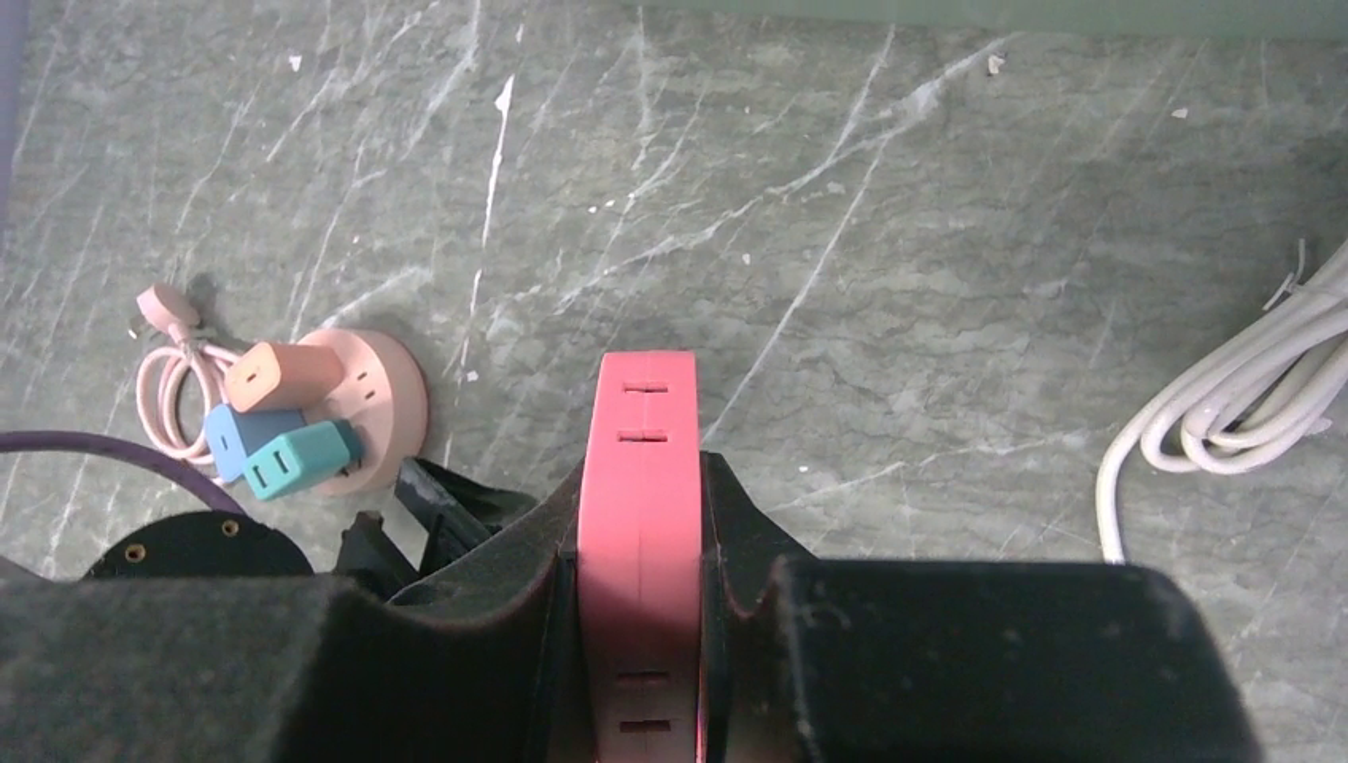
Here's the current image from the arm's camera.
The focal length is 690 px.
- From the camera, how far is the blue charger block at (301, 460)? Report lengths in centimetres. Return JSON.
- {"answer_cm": 35.5}
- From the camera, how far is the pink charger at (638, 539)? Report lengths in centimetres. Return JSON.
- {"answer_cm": 8.9}
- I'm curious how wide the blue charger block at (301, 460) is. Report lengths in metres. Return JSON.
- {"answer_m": 0.032}
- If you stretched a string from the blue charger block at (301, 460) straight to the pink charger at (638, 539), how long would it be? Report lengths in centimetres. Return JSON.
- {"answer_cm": 32.9}
